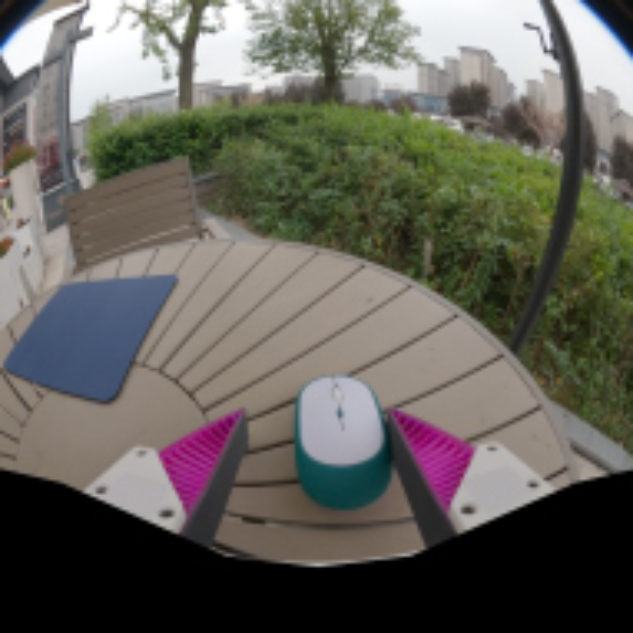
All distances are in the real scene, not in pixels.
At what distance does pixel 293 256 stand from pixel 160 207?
65.9cm

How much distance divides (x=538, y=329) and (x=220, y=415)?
130.2 cm

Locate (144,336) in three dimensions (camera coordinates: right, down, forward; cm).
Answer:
(-18.0, 2.3, 26.5)

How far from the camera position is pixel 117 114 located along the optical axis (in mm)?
3051

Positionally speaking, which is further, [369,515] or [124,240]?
[124,240]

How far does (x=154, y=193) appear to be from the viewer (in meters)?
0.759

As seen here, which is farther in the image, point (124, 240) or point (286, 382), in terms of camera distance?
point (124, 240)

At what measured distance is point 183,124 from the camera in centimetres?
241.6

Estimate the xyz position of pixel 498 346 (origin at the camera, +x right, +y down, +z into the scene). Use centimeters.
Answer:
(18.6, 3.2, 25.3)

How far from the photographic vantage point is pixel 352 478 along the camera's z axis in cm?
12.8

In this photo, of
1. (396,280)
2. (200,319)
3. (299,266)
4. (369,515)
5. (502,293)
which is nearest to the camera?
(369,515)

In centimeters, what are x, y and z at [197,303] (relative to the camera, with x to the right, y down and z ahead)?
(-13.7, -1.4, 31.4)

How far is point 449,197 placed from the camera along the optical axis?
4.068ft

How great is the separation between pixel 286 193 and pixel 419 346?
6.812 ft

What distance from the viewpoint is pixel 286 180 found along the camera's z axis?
205.0cm

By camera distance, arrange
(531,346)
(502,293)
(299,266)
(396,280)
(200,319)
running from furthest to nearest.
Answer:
(502,293), (531,346), (299,266), (396,280), (200,319)

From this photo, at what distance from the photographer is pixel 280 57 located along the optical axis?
3826mm

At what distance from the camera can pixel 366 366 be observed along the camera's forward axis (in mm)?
244

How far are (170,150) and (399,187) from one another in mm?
2509

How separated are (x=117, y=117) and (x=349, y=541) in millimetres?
5728

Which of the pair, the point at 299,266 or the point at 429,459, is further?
the point at 299,266

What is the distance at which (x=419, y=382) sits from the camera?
22.7 cm

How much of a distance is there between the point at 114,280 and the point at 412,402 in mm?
420
